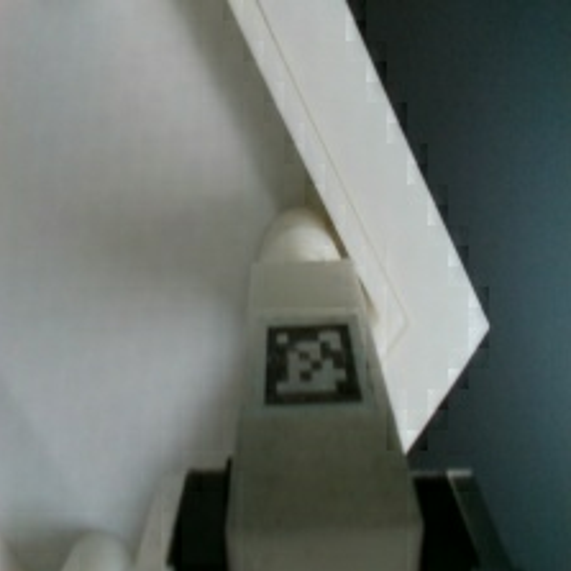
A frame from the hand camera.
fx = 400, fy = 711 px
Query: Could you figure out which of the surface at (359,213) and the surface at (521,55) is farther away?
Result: The surface at (521,55) sits farther back.
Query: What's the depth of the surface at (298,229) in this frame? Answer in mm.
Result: Somewhere near 140mm.
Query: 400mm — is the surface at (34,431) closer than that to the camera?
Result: Yes.
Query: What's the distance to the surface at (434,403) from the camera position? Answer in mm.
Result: The surface at (434,403) sits about 139mm away.
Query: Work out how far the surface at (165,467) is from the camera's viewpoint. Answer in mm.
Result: About 173mm.
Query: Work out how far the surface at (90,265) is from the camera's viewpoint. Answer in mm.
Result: Close to 162mm.
